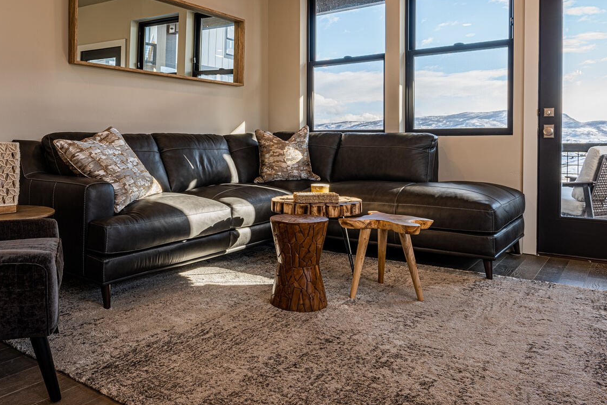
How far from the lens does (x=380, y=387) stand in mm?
1832

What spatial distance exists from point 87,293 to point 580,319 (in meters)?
2.41

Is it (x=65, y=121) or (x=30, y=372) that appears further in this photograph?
(x=65, y=121)

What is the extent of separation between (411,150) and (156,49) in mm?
2160

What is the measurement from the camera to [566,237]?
401 cm

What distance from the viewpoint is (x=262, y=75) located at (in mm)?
5164

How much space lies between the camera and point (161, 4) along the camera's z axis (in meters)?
3.86

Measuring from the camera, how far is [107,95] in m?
3.56

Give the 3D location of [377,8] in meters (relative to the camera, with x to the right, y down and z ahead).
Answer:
(0.66, -1.79, 4.73)

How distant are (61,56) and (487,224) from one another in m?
2.91

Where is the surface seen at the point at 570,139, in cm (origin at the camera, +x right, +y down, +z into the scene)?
(185, -47, 393)

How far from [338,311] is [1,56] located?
2454mm

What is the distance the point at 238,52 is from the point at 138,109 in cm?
133

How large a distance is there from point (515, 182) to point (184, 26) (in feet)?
9.52

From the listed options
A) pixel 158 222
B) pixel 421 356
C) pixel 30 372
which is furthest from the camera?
pixel 158 222

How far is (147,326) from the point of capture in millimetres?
2256

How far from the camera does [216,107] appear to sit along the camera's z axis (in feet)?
15.2

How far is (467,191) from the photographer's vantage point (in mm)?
3528

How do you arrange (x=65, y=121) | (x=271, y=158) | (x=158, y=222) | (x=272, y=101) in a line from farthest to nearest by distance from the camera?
1. (x=272, y=101)
2. (x=271, y=158)
3. (x=65, y=121)
4. (x=158, y=222)

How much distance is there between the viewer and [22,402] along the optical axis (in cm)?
158

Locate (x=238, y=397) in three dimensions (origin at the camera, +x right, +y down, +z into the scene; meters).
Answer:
(-0.22, 0.63, 1.70)

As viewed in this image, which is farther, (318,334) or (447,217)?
(447,217)

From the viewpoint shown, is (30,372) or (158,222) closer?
(30,372)
